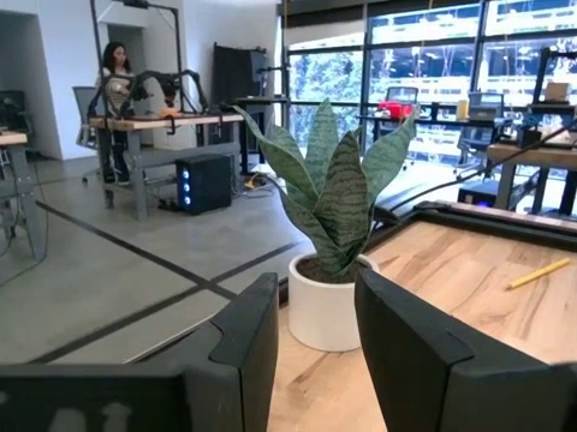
Ignoring left-right and up-down, how far ahead of the fingers along the approach axis is the potted plant at (x=329, y=240) in mm?
About 249 mm along the axis.
Relative to my gripper, is the potted plant at (x=329, y=240) on the left or the right?
I'm going with right.
